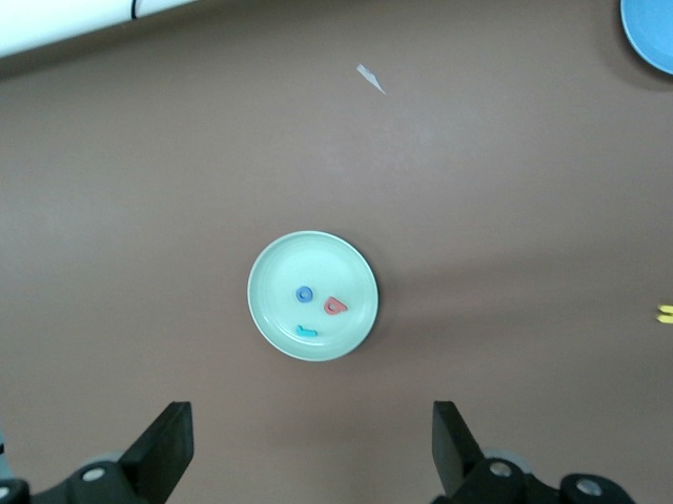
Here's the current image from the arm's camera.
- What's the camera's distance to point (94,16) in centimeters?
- It's roughly 61.3 centimetres from the lens.
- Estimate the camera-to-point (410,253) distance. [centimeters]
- Close to 59.5 centimetres.
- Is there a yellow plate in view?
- no
